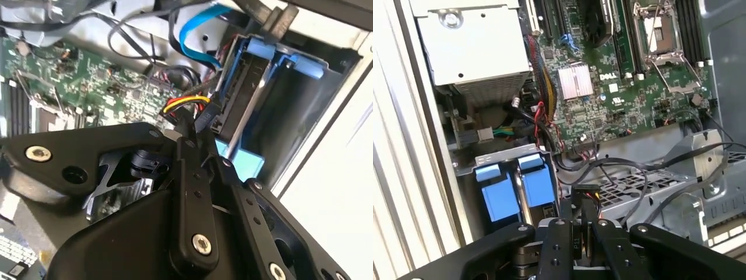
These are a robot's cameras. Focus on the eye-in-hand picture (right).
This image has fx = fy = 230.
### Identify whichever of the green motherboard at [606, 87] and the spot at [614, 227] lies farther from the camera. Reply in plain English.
The green motherboard at [606, 87].

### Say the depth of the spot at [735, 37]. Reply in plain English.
Approximately 13.5 inches.

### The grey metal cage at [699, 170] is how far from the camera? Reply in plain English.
I'd say 11.4 inches.

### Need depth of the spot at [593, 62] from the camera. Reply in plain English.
13.0 inches, roughly.

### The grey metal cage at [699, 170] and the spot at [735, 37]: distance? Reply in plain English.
They're about 8.6 inches apart.

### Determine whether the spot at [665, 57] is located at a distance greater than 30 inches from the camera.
no

